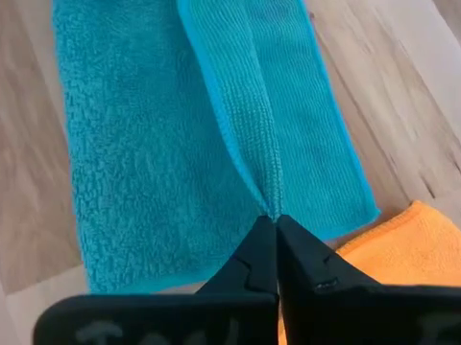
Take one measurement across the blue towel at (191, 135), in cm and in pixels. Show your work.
Physical size ≈ 15.3 cm
Edge pixels: (69, 149), (340, 119)
Apparent size = √((340 − 69)² + (149 − 119)²) = 273 px
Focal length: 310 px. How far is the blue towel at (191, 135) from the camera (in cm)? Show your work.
Depth = focal length × physical size ÷ apparent size = 310 × 15.3 ÷ 273 = 17.4 cm
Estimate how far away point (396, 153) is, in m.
0.192
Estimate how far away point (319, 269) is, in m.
0.067
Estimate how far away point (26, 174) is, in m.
0.158
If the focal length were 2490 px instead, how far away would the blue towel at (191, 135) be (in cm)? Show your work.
Depth = focal length × physical size ÷ apparent size = 2490 × 15.3 ÷ 273 = 139.5 cm
